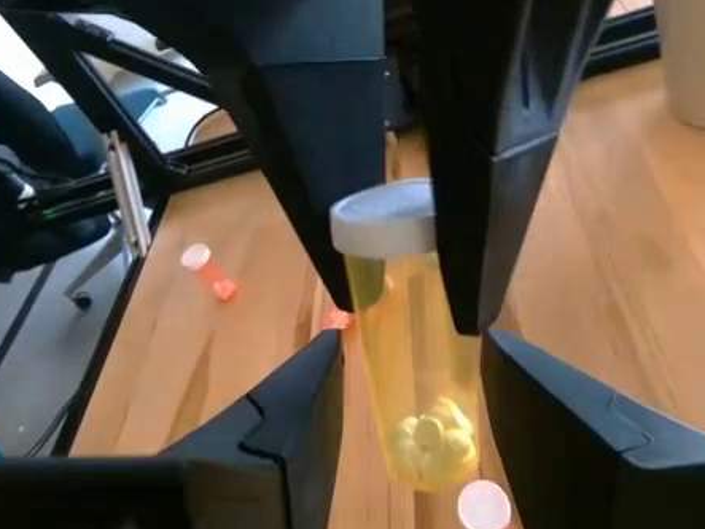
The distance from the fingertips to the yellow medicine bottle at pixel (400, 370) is 0.3 inches.
